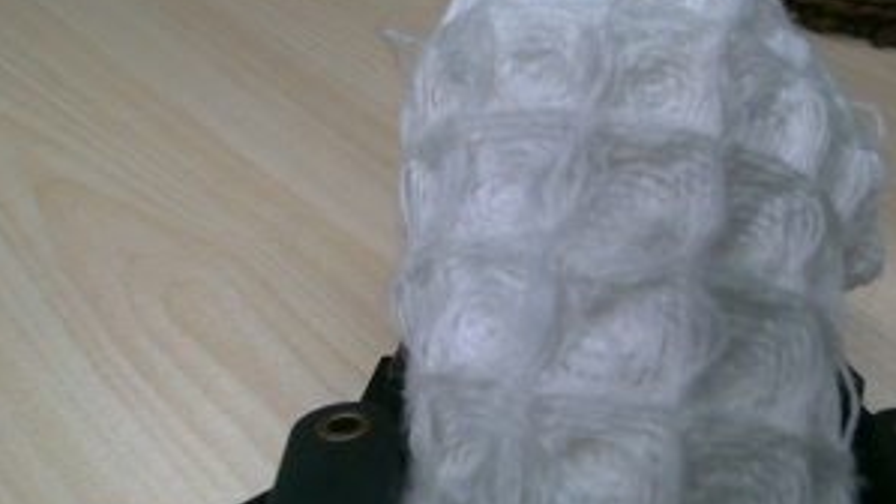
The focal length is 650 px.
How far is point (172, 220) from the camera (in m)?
0.156
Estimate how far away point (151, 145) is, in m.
0.167
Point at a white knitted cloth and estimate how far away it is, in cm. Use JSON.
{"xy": [642, 172], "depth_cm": 6.4}
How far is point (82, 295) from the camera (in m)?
0.149
